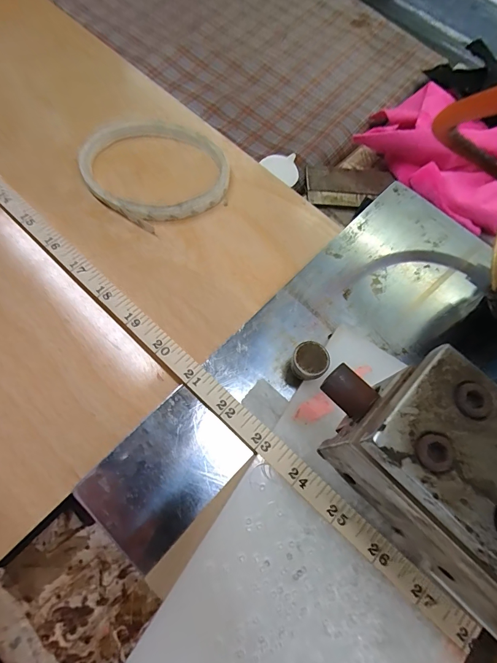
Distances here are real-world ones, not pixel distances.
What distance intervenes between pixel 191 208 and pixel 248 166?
68 mm

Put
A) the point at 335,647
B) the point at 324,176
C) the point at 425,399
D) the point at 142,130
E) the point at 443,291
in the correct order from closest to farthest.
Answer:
the point at 425,399 < the point at 335,647 < the point at 443,291 < the point at 142,130 < the point at 324,176

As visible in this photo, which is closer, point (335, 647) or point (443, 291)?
point (335, 647)

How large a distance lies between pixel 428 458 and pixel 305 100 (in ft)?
1.195

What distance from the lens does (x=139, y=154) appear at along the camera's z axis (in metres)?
0.283

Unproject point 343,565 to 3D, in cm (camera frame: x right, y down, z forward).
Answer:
(4.5, 11.0, 17.0)

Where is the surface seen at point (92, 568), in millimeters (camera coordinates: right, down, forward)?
(-84, 127, 195)

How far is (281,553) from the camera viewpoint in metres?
0.170

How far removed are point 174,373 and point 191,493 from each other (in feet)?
0.206

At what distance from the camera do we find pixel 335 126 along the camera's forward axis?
340 mm

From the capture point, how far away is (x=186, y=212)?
25.6 centimetres

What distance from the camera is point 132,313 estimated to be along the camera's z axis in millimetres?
212

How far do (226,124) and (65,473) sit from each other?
309 millimetres

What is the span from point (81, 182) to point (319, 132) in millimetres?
214

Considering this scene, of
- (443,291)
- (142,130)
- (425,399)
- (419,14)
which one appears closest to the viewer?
(425,399)

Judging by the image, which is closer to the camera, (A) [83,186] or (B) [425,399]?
(B) [425,399]

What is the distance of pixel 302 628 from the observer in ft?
0.523

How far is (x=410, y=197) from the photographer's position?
0.275 meters

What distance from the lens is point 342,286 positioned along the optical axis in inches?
9.38

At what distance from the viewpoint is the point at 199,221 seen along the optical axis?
0.260 meters

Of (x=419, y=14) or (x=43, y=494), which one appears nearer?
(x=43, y=494)

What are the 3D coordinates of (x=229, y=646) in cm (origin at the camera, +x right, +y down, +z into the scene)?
(-0.8, 13.4, 15.5)

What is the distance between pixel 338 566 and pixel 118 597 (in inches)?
4.60
